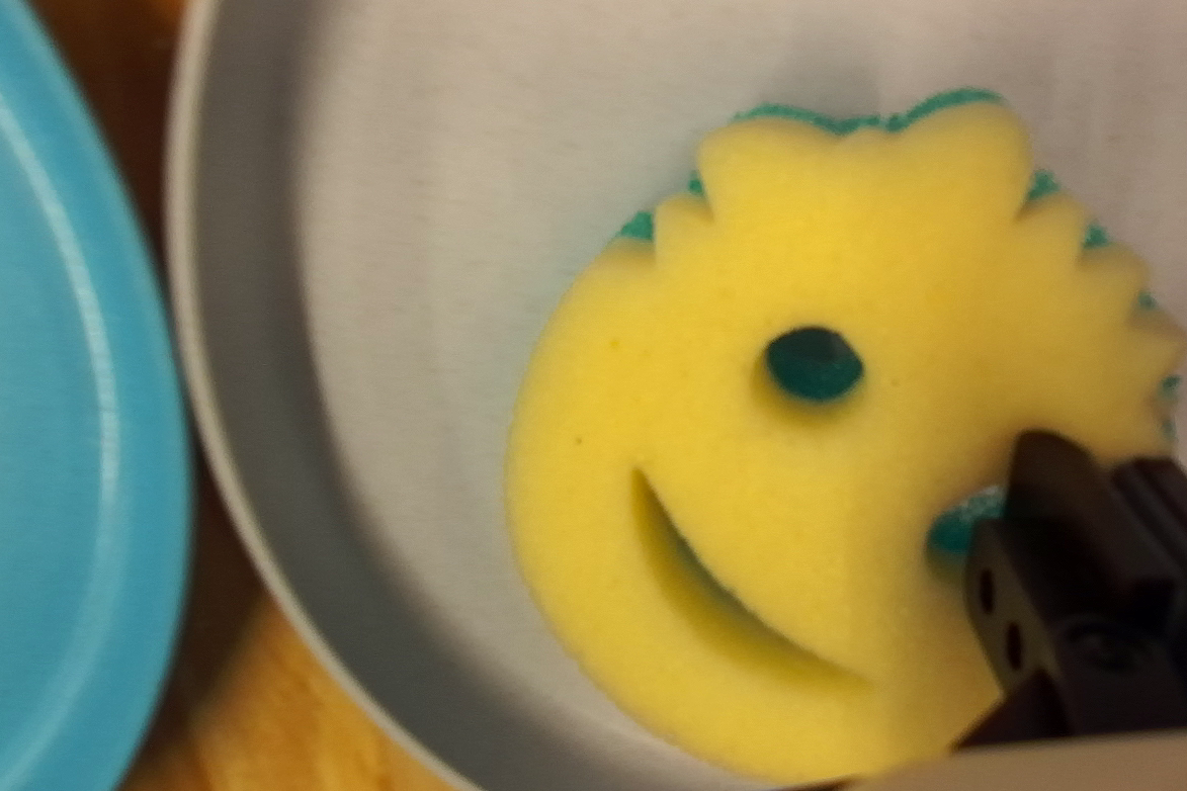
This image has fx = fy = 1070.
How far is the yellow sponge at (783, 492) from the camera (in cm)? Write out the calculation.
True size ~ 9.7 cm
Opposite edges: (603, 688), (1059, 192)
Apparent size = sqrt((1059 - 603)**2 + (688 - 192)**2) = 674 px
Distance = focal length * true size / apparent size = 1070 * 9.7 / 674 = 15.4 cm
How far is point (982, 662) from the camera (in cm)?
16.1
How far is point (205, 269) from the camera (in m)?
0.15
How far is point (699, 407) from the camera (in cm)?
15.2
